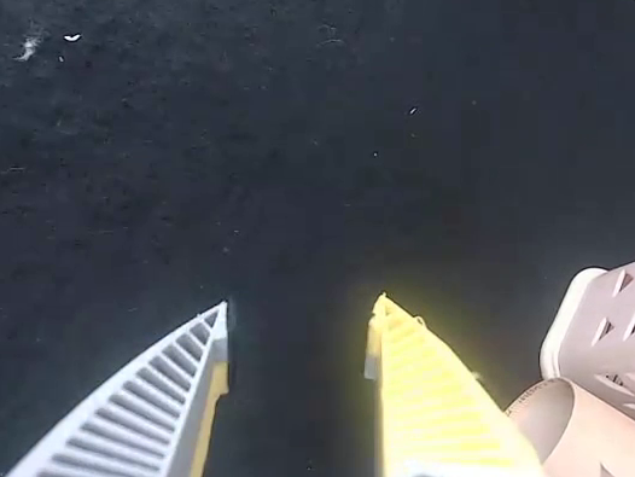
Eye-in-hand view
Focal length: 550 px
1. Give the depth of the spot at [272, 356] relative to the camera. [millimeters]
about 208 mm
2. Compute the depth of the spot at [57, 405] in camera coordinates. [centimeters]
about 18.1 cm
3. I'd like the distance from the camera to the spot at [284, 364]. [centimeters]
about 20.8 cm
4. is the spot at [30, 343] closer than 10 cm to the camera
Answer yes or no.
no
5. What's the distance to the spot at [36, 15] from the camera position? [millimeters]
about 215 mm
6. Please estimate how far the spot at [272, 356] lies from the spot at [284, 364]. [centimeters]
about 0.5 cm
